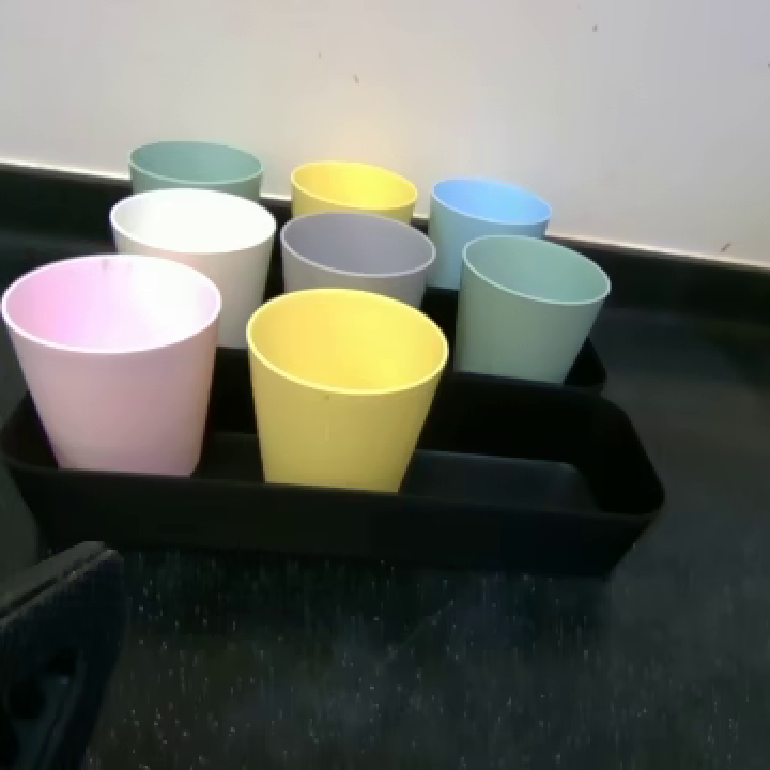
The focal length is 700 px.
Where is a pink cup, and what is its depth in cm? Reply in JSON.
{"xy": [112, 313], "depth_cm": 28.7}
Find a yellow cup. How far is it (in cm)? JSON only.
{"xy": [349, 349], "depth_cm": 29.8}
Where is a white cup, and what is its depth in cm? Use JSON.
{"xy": [206, 227], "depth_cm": 35.8}
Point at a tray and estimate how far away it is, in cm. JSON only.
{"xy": [540, 456], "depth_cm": 36.1}
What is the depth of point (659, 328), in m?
0.529
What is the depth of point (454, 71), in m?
0.434
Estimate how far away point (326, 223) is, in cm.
37.1
